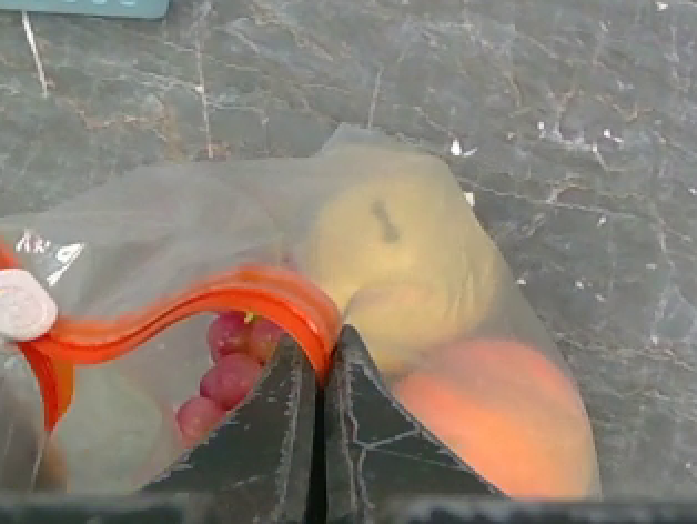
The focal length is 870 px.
Query: Tell me the distance between the camera and the surface at 642,387. Round it.
Result: The z-distance from the camera to the surface at 642,387 is 0.39m.
Query: How far into the scene is the surface at 356,180, counting from the camera? Round it.
Result: Along the camera's viewing axis, the surface at 356,180 is 0.37m out.
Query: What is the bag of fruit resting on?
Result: The bag is resting on a grey, marble-patterned surface.
Query: What's the distance to the yellow fruit located at 389,269 from the camera position? Round it.
Result: Along the camera's viewing axis, the yellow fruit located at 389,269 is 0.35m out.
Query: Kindly provide the distance between the surface at 467,340 and the yellow fruit located at 389,269. Round it.
Result: The 3D distance between the surface at 467,340 and the yellow fruit located at 389,269 comes to 0.04m.
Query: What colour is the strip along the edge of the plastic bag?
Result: The strip along the bag's edge is bright orange.
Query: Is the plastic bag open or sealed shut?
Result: The plastic bag is open.
